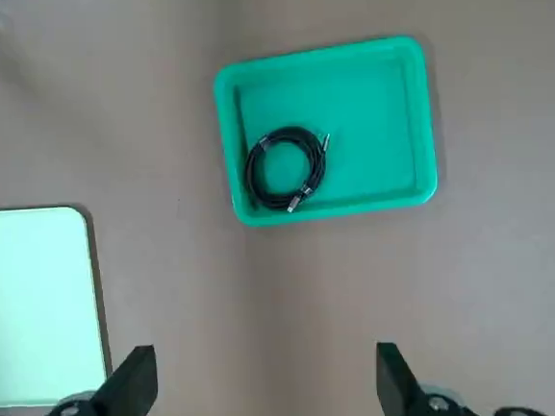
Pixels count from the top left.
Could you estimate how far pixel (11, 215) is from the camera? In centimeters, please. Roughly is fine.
Around 70 centimeters.

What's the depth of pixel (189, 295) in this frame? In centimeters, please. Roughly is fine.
Around 68 centimeters.

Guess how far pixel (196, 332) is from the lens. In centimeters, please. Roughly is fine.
Around 68 centimeters.

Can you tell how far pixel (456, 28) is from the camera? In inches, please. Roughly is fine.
Around 23 inches.

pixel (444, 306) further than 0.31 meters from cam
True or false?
True.

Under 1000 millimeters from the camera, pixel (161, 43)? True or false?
True.

